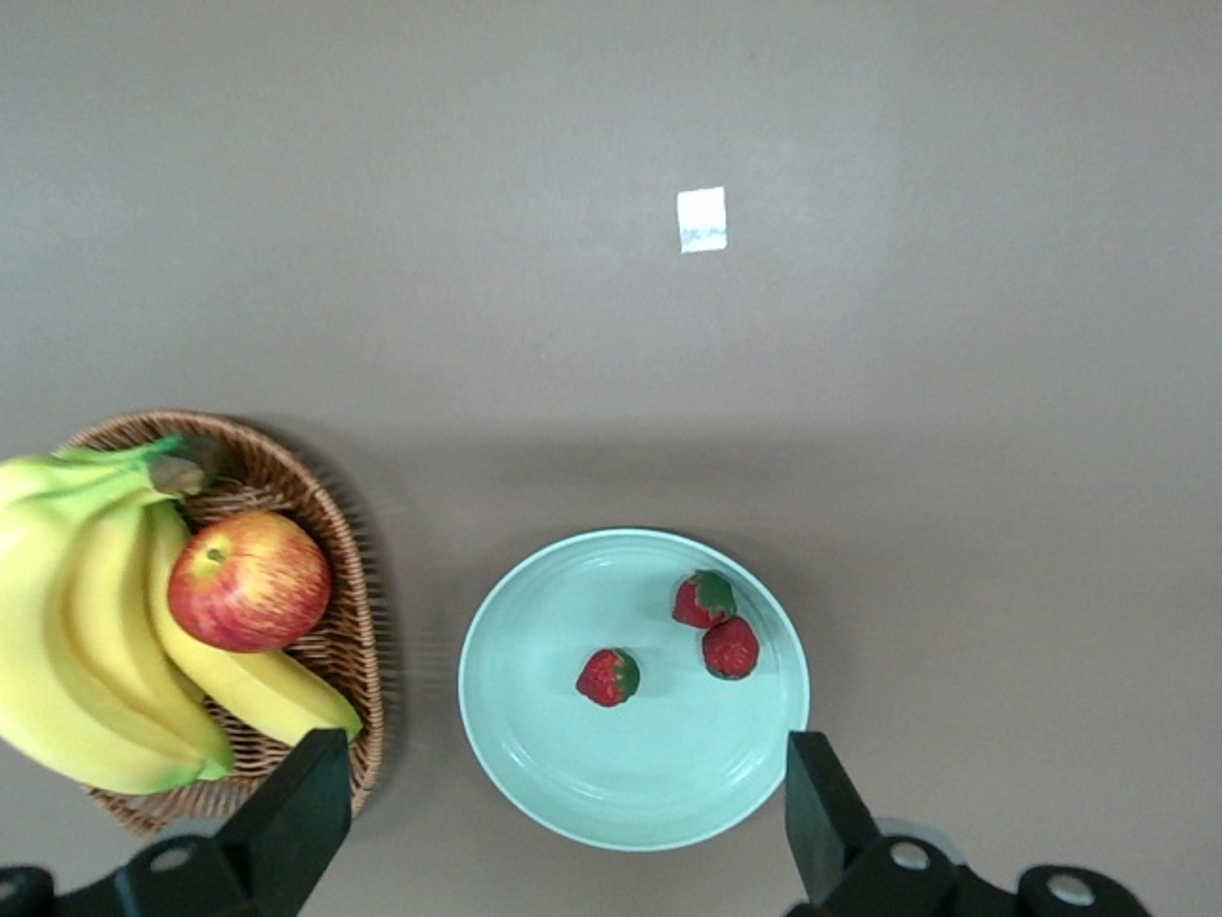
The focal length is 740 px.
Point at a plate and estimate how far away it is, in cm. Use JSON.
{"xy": [571, 765], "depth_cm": 45.0}
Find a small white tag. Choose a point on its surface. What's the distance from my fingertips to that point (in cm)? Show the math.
Where the fingertips would meet: at (570, 746), depth ≈ 16.4 cm
Small white tag: at (701, 218), depth ≈ 38.8 cm
Forward = object depth − fingertip depth = 38.8 − 16.4 = 22.4 cm
Right of the fingertips ≈ 5.5 cm
Down from the fingertips ≈ -19.2 cm
Straight-line distance = √(forward² + right² + down²) = √(22.4² + 5.5² + (-19.2)²) = 30.0 cm
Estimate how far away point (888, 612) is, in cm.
42.5
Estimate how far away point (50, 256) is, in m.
0.42
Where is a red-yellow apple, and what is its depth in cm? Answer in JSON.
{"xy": [249, 579], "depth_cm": 37.2}
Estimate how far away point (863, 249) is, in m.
0.39
